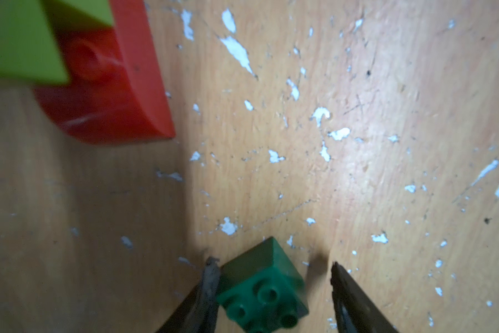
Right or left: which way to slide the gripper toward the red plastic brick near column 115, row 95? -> left
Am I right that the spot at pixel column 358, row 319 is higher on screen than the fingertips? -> no
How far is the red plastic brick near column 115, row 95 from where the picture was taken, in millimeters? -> 56
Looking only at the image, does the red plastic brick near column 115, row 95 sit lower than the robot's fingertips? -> no
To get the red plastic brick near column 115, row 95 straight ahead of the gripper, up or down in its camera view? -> up
